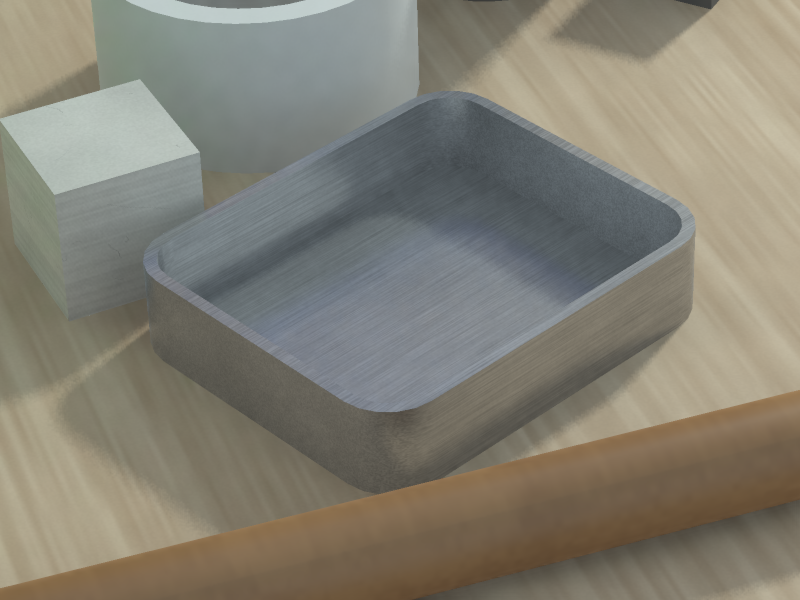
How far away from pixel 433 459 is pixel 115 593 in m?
0.096

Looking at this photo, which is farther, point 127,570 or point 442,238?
point 442,238

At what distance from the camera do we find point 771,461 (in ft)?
2.279

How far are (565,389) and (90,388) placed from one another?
119 mm

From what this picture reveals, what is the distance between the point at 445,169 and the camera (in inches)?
32.46

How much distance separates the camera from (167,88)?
0.822m

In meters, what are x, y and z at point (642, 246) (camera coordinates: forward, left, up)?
(0.784, -0.063, 0.014)

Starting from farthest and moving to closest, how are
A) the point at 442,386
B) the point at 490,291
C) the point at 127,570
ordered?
1. the point at 490,291
2. the point at 442,386
3. the point at 127,570

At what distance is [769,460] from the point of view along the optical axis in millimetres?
694

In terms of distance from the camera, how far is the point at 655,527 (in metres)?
0.692

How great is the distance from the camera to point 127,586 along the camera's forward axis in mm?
659

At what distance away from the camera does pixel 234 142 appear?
32.49 inches

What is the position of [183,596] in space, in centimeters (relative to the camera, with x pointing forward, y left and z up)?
(65.9, 4.7, -6.5)

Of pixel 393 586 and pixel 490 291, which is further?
pixel 490 291

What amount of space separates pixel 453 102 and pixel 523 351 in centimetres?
11.1

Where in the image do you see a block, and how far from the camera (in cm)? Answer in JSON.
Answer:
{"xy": [97, 192], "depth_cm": 76.1}

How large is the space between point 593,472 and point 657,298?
8.4 cm

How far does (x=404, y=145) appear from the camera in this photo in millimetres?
813
